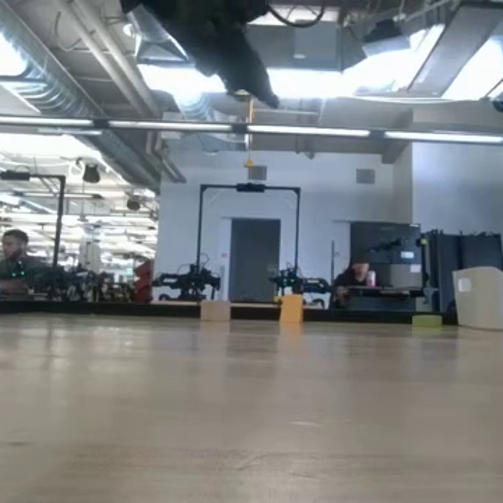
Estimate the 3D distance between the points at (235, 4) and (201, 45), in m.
0.056
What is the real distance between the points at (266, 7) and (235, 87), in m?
0.098
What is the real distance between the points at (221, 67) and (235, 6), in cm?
7.3
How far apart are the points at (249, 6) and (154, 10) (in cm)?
10.8
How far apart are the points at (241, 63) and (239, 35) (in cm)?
2.8
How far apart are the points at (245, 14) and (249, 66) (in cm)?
8.2
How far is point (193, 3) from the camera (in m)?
0.437
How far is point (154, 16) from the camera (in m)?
0.527
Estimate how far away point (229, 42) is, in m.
0.481
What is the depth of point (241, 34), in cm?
48.2
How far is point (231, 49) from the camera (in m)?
0.495
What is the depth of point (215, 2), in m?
0.433
